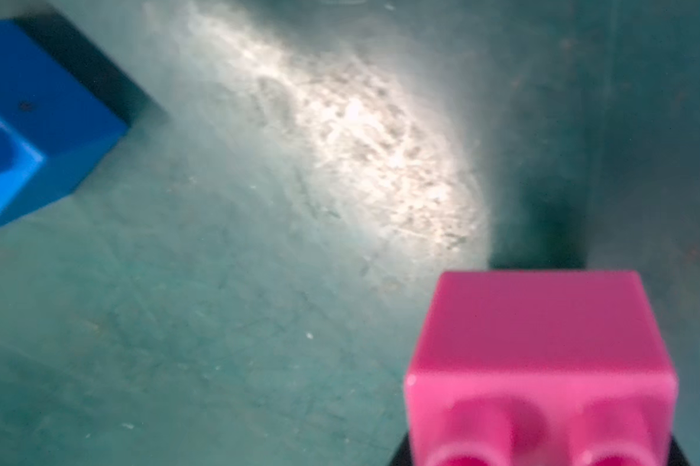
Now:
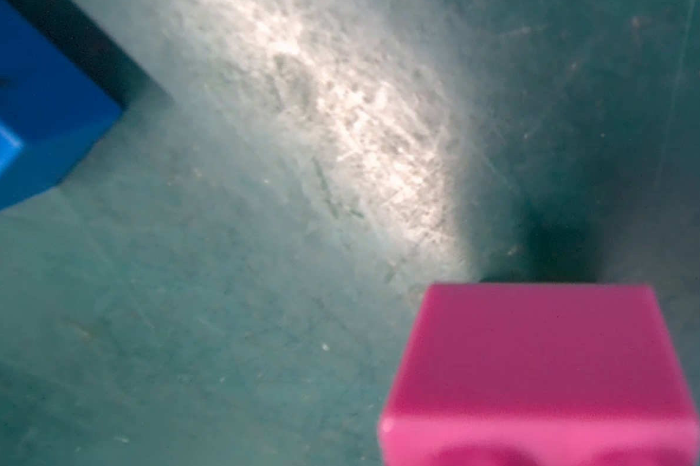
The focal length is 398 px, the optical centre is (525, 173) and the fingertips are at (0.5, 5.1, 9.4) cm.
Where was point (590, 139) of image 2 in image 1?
[534, 145]
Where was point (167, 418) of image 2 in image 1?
[168, 405]
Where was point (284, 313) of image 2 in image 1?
[272, 305]
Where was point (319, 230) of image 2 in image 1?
[300, 230]
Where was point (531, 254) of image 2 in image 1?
[488, 249]
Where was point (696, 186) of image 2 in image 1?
[630, 185]
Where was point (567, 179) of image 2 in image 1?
[515, 180]
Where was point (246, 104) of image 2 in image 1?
[235, 120]
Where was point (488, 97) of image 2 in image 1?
[443, 110]
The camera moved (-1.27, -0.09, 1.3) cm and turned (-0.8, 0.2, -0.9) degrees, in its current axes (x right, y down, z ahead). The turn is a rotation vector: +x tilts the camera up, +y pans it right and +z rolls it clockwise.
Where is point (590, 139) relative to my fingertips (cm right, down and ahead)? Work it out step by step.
Match in image 1: (534, 145)
Lens distortion: small
With the camera's turn undone = (534, 145) rotated by (0.8, -0.2, 0.9) degrees = (533, 140)
Parallax in x = 533 - 590 = -57 px
Pixels from centre = 533 - 525 = 8 px
Depth = (focal length · move right - pixels from centre · move ahead) / parallax = (398 · (-1.27) - 8 · 1.3) / (-57) = (-505.46 - 10.4) / (-57) = -515.86 / (-57) = 9.1 cm
Right of the camera = (x - centre x) · depth / focal length = (590 - 525) · 9.1 / 398 = 1.5 cm
Down from the camera = (y - centre y) · depth / focal length = (139 - 173) · 9.1 / 398 = -0.8 cm
From the fingertips = (right, down, depth) - fingertips = (1.5, -0.8, 9.1) - (0.5, 5.1, 9.4) = (1.0, -5.9, -0.3) cm
Between the fingers? no
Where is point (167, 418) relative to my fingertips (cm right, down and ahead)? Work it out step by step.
Match in image 1: (168, 405)
Lens distortion: small
With the camera's turn undone = (168, 405) rotated by (0.8, -0.2, 0.9) degrees = (165, 393)
Parallax in y = 393 - 418 = -25 px
Pixels from centre = 393 - 173 = 220 px
Depth = (focal length · move down - pixels from centre · move ahead) / parallax = (398 · (-0.09) - 220 · 1.3) / (-25) = (-35.82 - 286) / (-25) = -321.82 / (-25) = 12.9 cm
Right of the camera ≈ -11.6 cm
Down from the camera ≈ 7.5 cm
From the fingertips = (right, down, depth) - fingertips = (-11.6, 7.5, 12.9) - (0.5, 5.1, 9.4) = (-12.1, 2.4, 3.5) cm
Between the fingers? no
